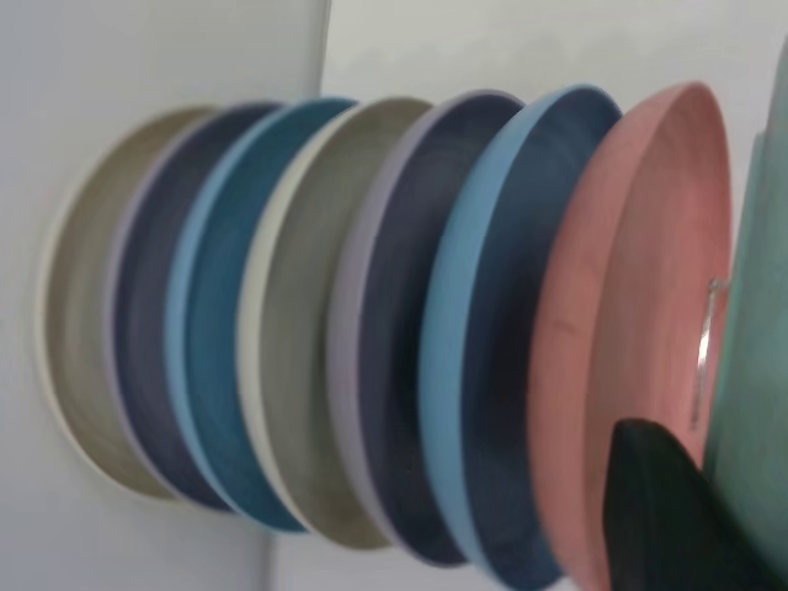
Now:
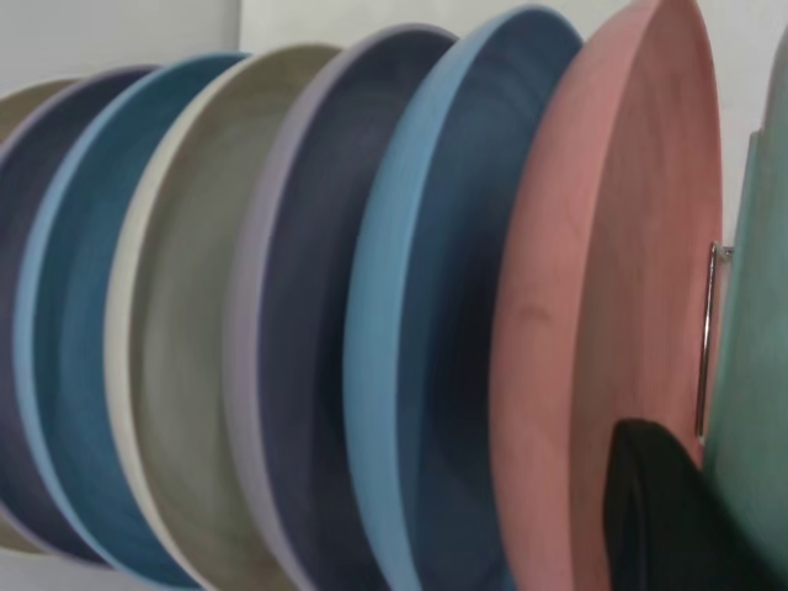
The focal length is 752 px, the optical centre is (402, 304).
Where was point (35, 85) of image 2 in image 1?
[175, 115]
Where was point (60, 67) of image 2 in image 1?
[189, 97]
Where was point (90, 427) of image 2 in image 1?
[220, 394]
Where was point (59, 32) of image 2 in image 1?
[190, 68]
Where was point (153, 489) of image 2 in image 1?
[272, 443]
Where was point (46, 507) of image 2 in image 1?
[175, 458]
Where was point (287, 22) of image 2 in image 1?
[372, 55]
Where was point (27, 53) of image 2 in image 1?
[165, 86]
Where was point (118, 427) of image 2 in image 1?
[248, 393]
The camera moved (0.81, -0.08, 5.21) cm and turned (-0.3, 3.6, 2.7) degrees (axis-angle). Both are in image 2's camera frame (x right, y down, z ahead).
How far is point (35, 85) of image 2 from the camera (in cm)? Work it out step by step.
Same point in image 1: (175, 115)
Lens distortion: small
With the camera's turn undone = (175, 115) rotated by (0.3, -3.6, -2.7) degrees = (113, 119)
Shift in x = 113 − 35 = 78 px
Pixels from centre = 113 − 402 = -289 px
Depth = (focal length × move right − pixels from centre × move ahead) / shift = (752 × 0.81 − (-289) × 5.21) / 78 = (609.12 − (-1505.69)) / 78 = 2114.81 / 78 = 27.1 cm
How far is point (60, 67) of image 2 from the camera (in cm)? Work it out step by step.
Same point in image 1: (189, 97)
Lens distortion: small
With the camera's turn undone = (189, 97) rotated by (0.3, -3.6, -2.7) degrees = (127, 100)
Shift in x = 127 − 60 = 67 px
Pixels from centre = 127 − 402 = -275 px
Depth = (focal length × move right − pixels from centre × move ahead) / shift = (752 × 0.81 − (-275) × 5.21) / 67 = (609.12 − (-1432.75)) / 67 = 2041.87 / 67 = 30.5 cm
